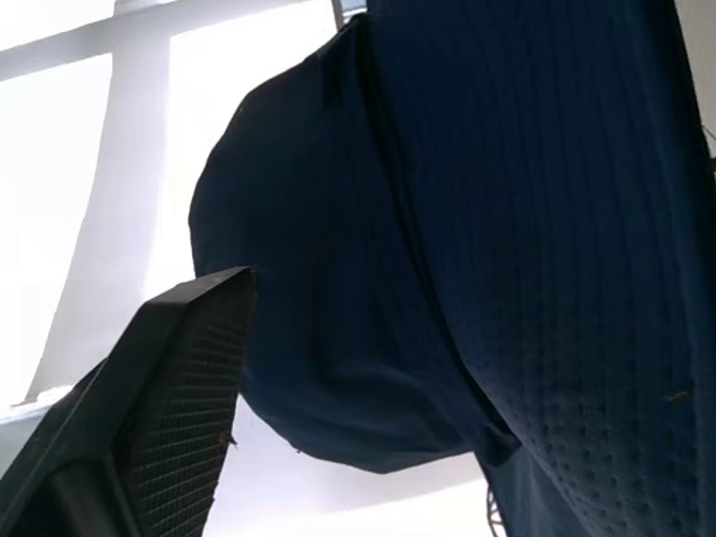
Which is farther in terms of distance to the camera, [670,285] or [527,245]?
[527,245]

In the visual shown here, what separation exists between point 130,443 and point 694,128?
0.229ft

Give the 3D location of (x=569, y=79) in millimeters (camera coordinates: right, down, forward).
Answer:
(27, -24, 71)

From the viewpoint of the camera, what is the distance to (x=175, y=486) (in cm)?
7.4

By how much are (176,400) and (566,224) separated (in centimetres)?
5.6

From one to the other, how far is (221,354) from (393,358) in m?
0.088

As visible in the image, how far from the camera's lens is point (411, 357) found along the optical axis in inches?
6.43

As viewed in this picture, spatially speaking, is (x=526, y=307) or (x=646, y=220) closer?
(x=646, y=220)

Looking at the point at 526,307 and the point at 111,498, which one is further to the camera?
the point at 526,307

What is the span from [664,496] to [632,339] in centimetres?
2.1

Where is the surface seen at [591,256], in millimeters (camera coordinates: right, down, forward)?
(31, -2, 74)

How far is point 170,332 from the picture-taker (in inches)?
2.87

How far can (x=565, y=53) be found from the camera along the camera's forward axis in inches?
2.78

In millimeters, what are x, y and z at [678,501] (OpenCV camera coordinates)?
(40, 29, 70)

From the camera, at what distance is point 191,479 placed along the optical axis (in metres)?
0.079

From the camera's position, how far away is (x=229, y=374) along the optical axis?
3.68 inches

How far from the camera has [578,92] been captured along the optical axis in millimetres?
70

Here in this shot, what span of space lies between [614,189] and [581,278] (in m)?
0.014

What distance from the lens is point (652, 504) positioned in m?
0.073

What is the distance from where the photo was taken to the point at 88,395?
0.217ft

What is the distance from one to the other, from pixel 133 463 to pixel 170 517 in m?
0.013
